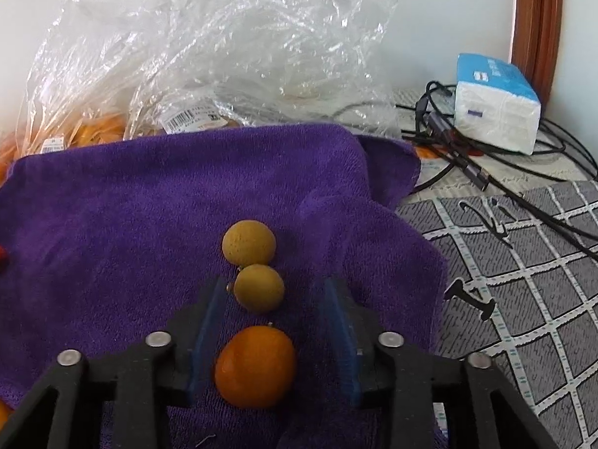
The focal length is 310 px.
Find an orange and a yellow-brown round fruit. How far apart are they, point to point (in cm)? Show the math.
Orange: pixel (256, 366), depth ≈ 10.1 cm
Yellow-brown round fruit: pixel (258, 288), depth ≈ 13.6 cm
Offset in the image plane ≈ 2.1 cm
Depth offset = 13.6 − 10.1 = 3.5 cm
Distance = √(offset in the image plane² + depth offset²) = √(2.1² + 3.5²) = 4.1 cm
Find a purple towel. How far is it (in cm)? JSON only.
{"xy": [110, 234], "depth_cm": 19.7}
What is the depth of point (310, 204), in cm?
17.9
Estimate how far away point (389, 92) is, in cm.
26.4
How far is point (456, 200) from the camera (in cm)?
18.4
